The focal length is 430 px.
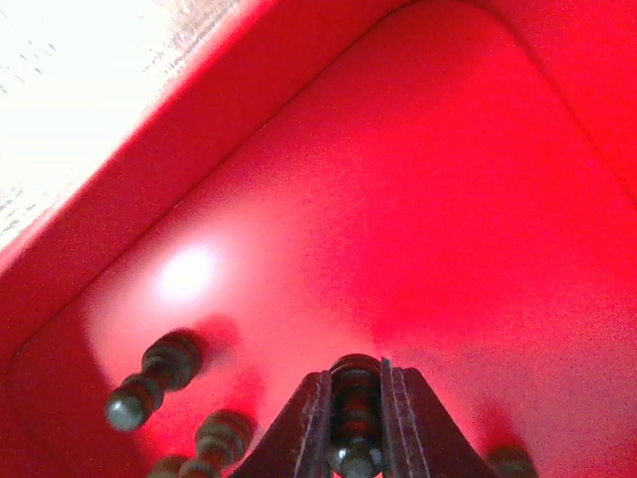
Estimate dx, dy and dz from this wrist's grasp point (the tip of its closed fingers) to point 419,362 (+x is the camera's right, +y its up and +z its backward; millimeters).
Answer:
(18, 1, -21)

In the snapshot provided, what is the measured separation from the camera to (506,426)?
11.5cm

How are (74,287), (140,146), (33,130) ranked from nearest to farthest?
(140,146), (33,130), (74,287)

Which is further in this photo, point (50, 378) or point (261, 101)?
point (50, 378)

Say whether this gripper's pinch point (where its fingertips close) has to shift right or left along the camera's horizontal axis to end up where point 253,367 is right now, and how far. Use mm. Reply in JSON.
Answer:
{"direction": "left", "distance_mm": 29}

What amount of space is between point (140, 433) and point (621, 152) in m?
0.15

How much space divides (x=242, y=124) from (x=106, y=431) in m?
0.11

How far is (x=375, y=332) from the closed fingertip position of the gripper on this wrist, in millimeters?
23

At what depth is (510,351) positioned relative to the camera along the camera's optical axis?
0.11 meters

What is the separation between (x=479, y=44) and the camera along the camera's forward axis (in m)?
0.09

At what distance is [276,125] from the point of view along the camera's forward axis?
106 mm

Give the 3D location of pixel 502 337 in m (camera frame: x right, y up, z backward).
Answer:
(0.049, -0.026, -0.109)

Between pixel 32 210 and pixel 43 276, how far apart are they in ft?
0.05

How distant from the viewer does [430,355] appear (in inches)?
4.48

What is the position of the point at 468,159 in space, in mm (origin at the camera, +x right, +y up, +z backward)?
(36, 19, -100)

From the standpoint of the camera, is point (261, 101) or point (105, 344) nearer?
point (261, 101)

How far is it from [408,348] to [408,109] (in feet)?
0.20

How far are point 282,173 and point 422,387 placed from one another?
61mm

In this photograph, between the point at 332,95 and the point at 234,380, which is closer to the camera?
the point at 332,95

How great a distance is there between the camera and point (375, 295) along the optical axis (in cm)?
11.3

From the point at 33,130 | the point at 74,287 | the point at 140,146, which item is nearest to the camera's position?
the point at 140,146

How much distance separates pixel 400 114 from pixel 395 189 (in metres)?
0.02

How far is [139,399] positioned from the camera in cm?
10.6

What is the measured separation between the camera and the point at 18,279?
3.48 inches

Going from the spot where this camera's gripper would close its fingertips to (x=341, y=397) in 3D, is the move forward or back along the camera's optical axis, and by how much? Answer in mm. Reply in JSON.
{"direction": "back", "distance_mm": 17}

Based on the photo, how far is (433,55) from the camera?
9.5 cm

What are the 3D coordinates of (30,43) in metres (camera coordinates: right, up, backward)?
(-0.057, 0.039, -0.091)
